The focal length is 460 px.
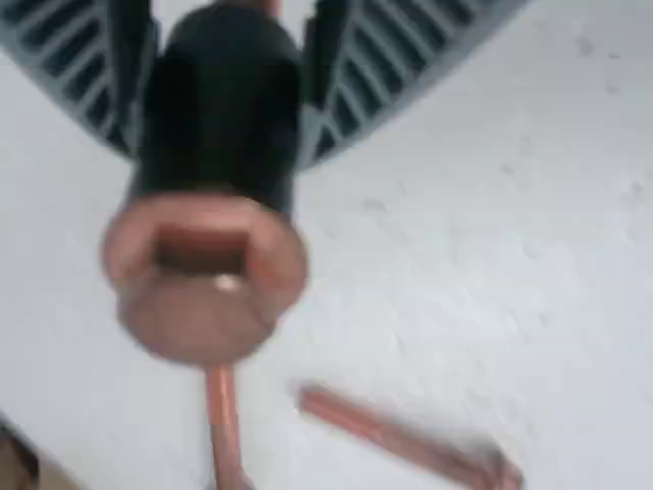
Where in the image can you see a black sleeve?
(219, 92)

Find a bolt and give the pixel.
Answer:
[204, 276]

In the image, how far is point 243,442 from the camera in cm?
21.0
